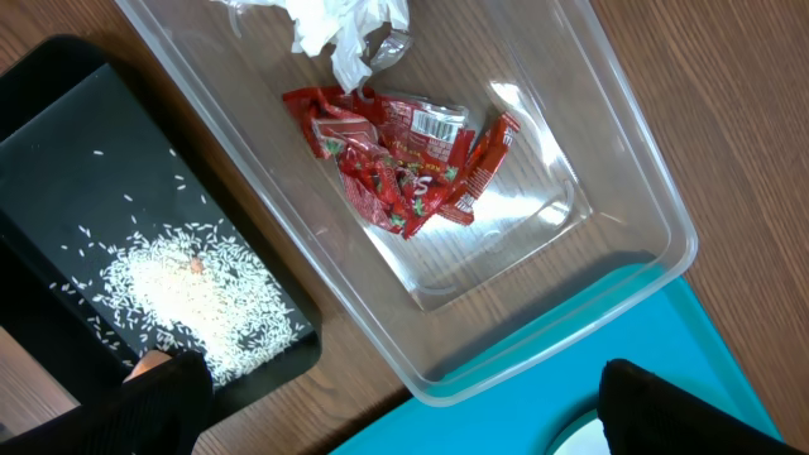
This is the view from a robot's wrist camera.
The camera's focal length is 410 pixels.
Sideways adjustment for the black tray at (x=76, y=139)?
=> It comes to 239 millimetres left.
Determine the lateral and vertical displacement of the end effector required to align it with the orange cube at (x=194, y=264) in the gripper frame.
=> Go 165 millimetres left and 94 millimetres down.
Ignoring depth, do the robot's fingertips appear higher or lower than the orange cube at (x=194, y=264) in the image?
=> In the image, the robot's fingertips appear lower than the orange cube at (x=194, y=264).
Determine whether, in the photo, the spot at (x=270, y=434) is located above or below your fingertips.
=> The spot at (x=270, y=434) appears below the fingertips in the photo.
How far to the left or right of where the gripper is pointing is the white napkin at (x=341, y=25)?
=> About 36 millimetres left, I think.
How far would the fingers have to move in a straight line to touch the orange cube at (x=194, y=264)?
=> 278 millimetres in a straight line.
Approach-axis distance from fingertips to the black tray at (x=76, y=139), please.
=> Approx. 223 millimetres.
